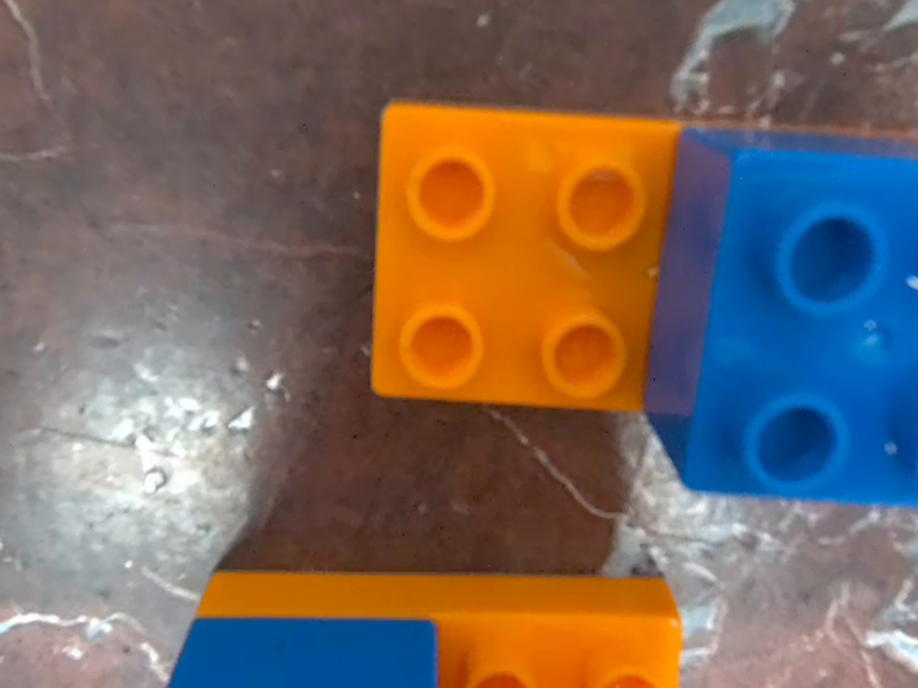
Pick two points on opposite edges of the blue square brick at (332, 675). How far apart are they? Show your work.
Physical size ~ 3.1 cm
Edges: (171, 675), (437, 675)
Size in pixels = 437 - 171 = 266 px
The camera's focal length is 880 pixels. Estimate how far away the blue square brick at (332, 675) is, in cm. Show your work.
Depth = focal length * physical size / size in pixels = 880 * 3.1 / 266 = 10.3 cm
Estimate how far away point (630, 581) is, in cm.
12.0
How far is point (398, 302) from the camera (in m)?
0.100
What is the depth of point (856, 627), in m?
0.125
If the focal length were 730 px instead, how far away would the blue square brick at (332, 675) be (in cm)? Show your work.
Depth = focal length * physical size / size in pixels = 730 * 3.1 / 266 = 8.5 cm
